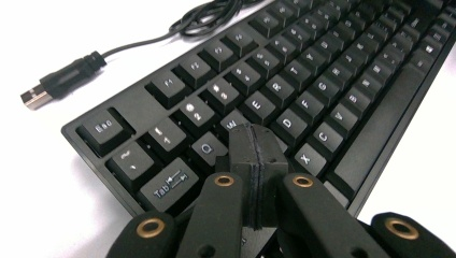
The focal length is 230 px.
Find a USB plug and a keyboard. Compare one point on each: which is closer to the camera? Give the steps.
USB plug: at (60, 82), depth ≈ 12.7 cm
Keyboard: at (318, 70), depth ≈ 15.2 cm
Compare the depths: 12.7 < 15.2
Closer: USB plug
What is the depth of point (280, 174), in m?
0.077
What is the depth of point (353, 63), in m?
0.158
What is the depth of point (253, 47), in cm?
15.1
